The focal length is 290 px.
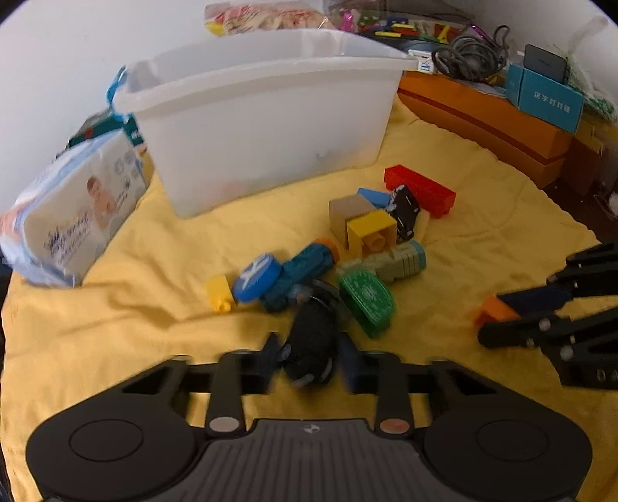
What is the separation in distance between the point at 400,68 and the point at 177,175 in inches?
8.81

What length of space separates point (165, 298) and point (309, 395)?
4.99 inches

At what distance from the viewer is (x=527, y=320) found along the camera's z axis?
120mm

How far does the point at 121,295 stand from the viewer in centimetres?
19.4

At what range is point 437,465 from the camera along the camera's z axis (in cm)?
4.4

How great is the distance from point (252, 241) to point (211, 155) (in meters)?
0.083

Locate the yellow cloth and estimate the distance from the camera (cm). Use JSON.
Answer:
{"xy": [464, 248], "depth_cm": 21.7}

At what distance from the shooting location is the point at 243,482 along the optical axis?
0.139ft

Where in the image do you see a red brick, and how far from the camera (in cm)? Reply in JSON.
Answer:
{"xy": [421, 190], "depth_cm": 24.7}

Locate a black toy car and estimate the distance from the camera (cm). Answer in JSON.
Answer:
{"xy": [311, 344], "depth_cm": 13.9}

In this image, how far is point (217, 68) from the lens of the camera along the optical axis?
0.916 ft

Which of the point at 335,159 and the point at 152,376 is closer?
the point at 152,376

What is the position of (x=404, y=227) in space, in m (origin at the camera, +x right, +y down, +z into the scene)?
(0.078, -0.037, 0.221)

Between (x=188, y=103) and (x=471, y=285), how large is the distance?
0.249m

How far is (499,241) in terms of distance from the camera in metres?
0.220

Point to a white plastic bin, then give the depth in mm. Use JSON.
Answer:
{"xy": [262, 116], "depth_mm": 210}

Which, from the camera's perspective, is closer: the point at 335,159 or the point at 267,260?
the point at 267,260

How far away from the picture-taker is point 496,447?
45 mm

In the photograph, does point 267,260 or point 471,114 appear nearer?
point 267,260

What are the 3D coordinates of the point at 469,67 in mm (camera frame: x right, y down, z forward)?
(237, -302, 291)

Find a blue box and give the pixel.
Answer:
[544, 97]

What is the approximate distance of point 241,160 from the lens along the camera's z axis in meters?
0.240
